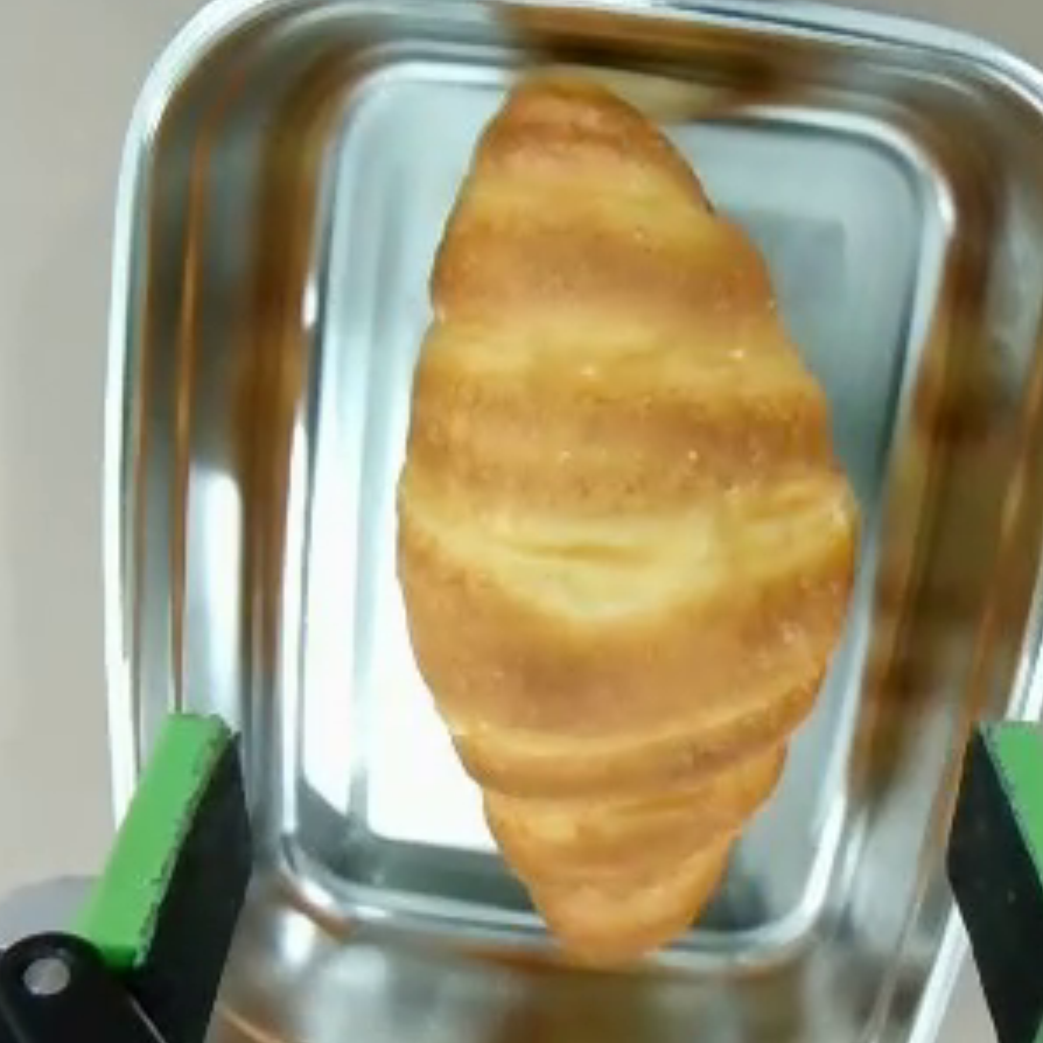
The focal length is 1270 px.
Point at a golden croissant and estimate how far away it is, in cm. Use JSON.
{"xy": [621, 502], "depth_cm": 16.7}
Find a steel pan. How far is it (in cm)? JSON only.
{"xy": [155, 554], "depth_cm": 17.3}
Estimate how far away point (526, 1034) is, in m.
0.209
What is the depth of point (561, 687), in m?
0.172
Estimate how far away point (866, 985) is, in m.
0.199
